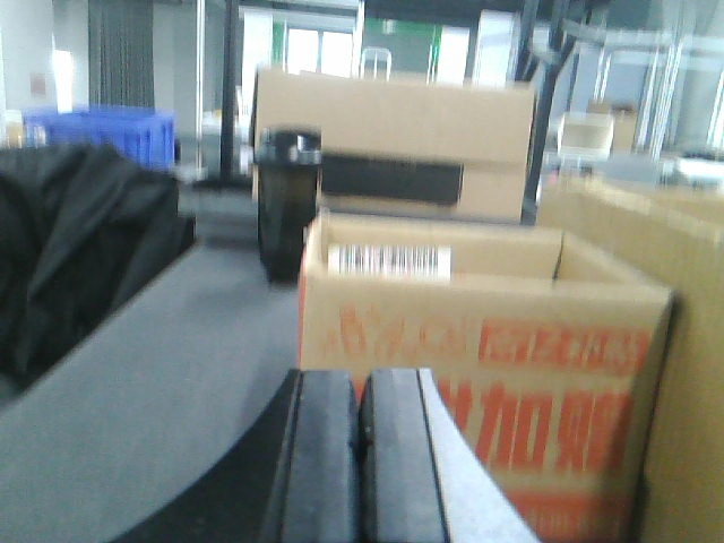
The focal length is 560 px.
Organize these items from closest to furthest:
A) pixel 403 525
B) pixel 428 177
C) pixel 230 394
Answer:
pixel 403 525 < pixel 230 394 < pixel 428 177

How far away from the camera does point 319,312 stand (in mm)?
291

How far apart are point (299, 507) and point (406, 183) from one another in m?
0.92

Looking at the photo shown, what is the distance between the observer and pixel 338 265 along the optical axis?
0.44m

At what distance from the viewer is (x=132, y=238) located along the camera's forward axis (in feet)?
3.57

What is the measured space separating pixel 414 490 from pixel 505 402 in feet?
0.83

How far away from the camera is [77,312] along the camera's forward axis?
107.0cm

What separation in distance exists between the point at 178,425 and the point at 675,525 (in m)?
0.33

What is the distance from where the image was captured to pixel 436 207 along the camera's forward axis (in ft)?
3.22

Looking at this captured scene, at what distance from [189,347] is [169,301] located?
14.4cm

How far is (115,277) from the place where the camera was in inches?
42.72

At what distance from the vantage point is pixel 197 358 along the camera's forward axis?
53.5cm

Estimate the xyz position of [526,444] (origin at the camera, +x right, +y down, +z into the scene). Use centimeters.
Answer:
(9.8, 10.9, 31.1)

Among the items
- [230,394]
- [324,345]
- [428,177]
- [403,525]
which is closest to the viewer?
[403,525]

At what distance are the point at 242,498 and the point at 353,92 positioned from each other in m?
0.89

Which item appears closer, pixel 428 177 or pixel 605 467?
pixel 605 467

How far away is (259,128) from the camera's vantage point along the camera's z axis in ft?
3.06

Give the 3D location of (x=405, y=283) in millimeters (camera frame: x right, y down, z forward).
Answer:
(29, 19, 290)

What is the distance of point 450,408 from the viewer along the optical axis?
30.5 centimetres

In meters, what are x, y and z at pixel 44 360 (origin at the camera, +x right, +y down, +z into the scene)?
(-0.549, 0.206, 1.019)

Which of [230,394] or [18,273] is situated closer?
[230,394]

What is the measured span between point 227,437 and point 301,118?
2.053 feet

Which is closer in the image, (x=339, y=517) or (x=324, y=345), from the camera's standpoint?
(x=339, y=517)
